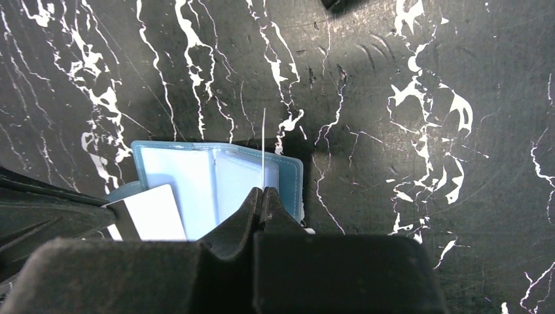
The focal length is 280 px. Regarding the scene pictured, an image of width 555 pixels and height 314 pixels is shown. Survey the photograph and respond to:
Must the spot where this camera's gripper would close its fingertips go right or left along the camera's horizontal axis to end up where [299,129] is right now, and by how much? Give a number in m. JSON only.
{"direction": "right", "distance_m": 0.024}

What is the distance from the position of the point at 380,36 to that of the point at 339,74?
0.034 meters

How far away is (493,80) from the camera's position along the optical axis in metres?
0.174

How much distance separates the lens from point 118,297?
29 mm

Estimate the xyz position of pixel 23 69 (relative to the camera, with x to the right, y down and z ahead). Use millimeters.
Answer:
(-234, -83, 258)

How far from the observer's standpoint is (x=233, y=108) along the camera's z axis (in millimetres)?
222

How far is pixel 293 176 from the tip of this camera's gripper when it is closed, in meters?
0.060

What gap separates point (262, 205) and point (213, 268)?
0.072 metres

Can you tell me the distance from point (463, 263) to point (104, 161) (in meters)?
0.326

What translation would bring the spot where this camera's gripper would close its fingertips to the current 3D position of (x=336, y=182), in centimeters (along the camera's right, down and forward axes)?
(5.4, 0.0, 7.3)

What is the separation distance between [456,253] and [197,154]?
0.718 ft

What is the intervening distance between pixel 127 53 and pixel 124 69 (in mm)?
13

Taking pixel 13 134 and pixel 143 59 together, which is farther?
pixel 13 134

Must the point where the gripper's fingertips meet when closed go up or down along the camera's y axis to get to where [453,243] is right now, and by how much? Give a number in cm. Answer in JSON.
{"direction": "down", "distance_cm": 4.7}

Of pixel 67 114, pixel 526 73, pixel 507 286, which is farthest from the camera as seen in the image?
pixel 67 114

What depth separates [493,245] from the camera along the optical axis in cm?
20.9

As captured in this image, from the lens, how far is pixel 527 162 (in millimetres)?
185

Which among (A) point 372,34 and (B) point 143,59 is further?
(B) point 143,59

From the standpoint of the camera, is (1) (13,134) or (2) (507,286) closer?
(2) (507,286)

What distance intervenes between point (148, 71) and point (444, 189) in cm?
24.5

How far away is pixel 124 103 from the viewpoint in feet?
0.800

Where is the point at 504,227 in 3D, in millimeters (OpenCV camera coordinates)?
(164, 49, 203)

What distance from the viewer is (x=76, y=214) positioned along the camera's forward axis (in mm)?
196

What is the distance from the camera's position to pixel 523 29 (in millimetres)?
163

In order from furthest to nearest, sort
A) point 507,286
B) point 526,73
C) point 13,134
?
point 13,134
point 507,286
point 526,73

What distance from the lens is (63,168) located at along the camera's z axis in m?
0.288

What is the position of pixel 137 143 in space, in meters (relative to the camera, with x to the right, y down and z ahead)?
(-0.123, -0.014, 0.247)
